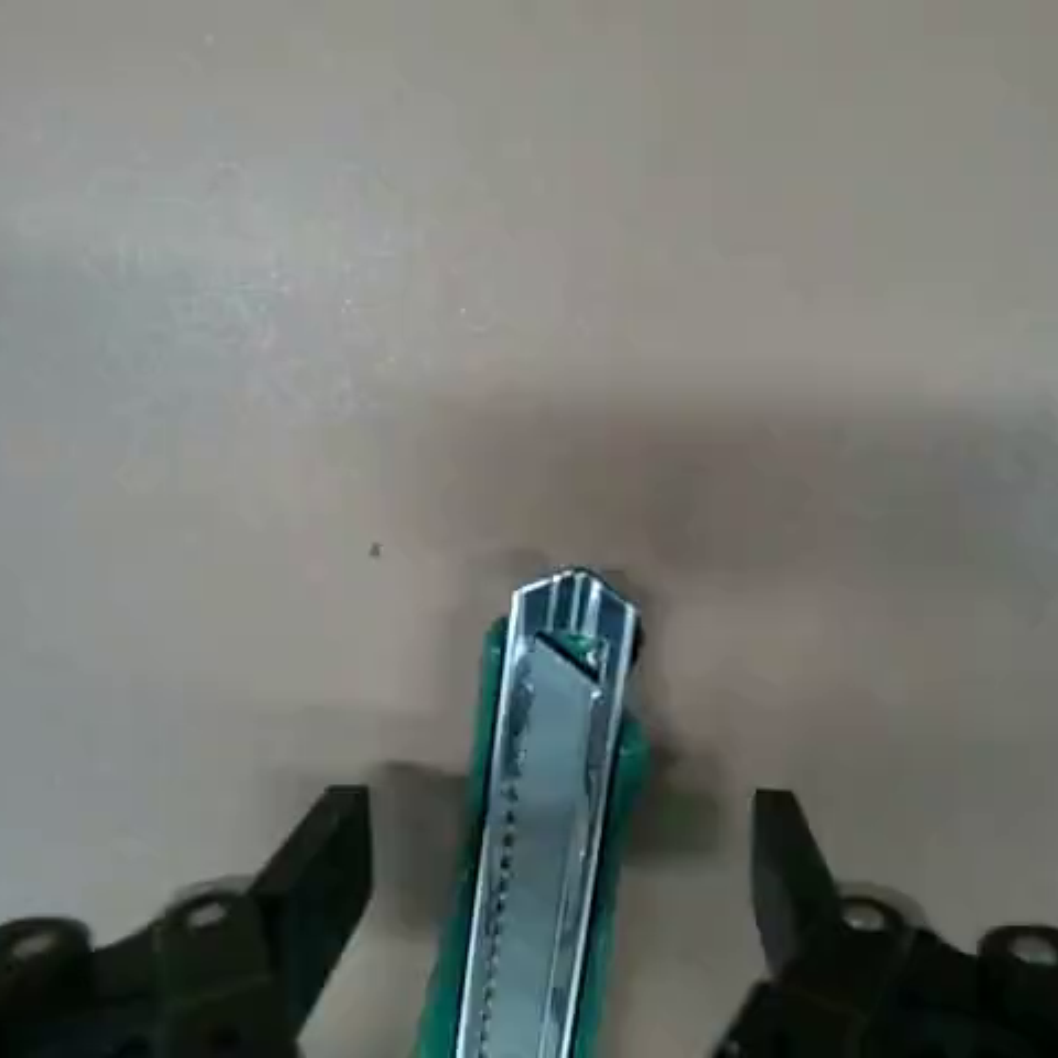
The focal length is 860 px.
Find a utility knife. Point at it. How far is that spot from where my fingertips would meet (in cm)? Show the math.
Where the fingertips would meet: at (564, 818), depth ≈ 15.6 cm
Utility knife: at (545, 814), depth ≈ 14.6 cm
Ahead = object depth - fingertip depth = 14.6 - 15.6 = -1.0 cm
Right of the fingertips ≈ -0.3 cm
Down from the fingertips ≈ -0.4 cm
Distance = sqrt(ahead^2 + right^2 + down^2) = sqrt((-1.0)^2 + (-0.3)^2 + (-0.4)^2) = 1.1 cm
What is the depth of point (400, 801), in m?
0.164
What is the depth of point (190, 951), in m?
0.095
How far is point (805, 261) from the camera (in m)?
0.148
